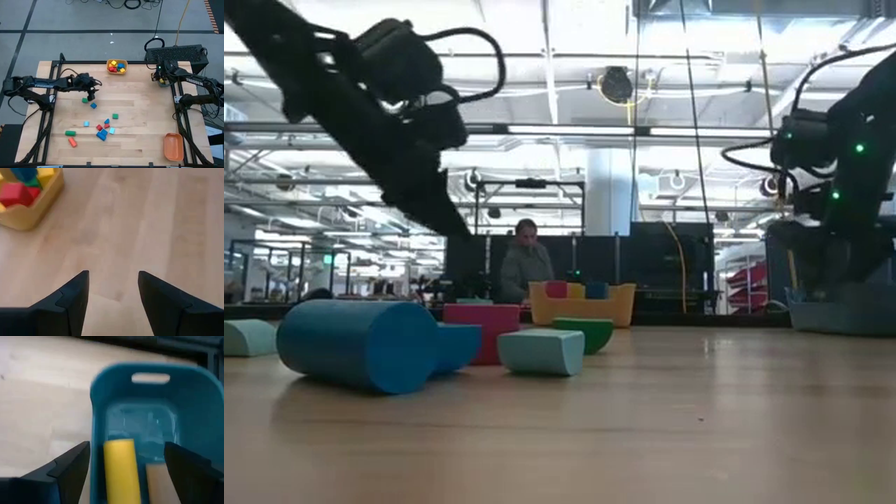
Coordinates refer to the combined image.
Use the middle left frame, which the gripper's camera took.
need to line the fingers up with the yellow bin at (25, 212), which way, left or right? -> left
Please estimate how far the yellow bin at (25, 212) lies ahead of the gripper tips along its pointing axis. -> 121 millimeters
